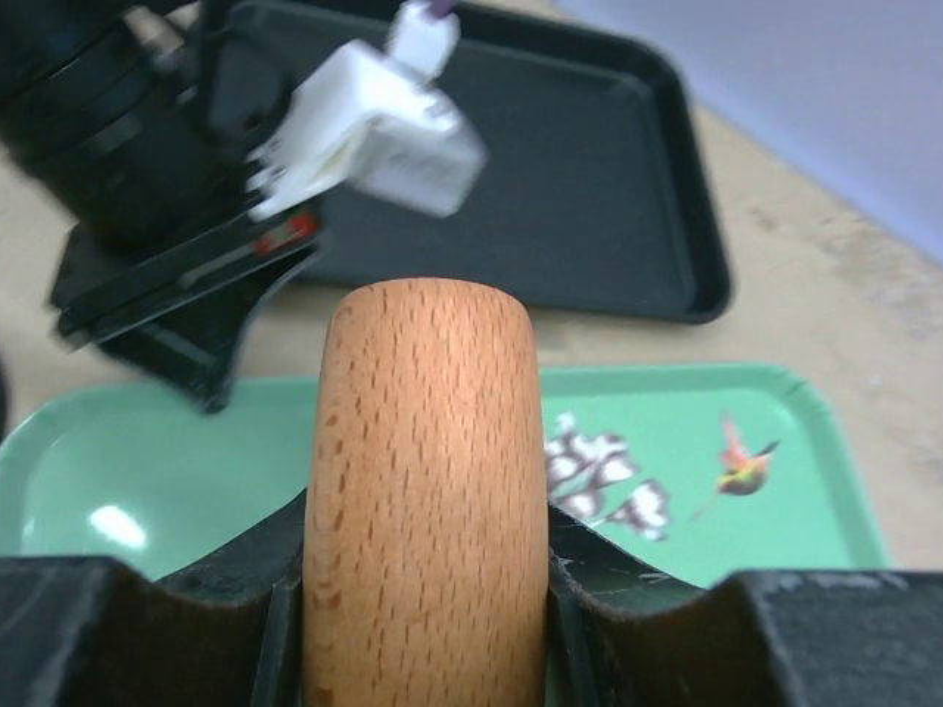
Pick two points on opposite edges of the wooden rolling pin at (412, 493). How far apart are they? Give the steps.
Actual size ≈ 3.3 cm
Endpoints: (308, 493), (545, 493)
Apparent size = 545 - 308 = 237 px
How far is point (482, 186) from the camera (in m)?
0.411
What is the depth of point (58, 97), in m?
0.175
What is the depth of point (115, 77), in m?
0.181
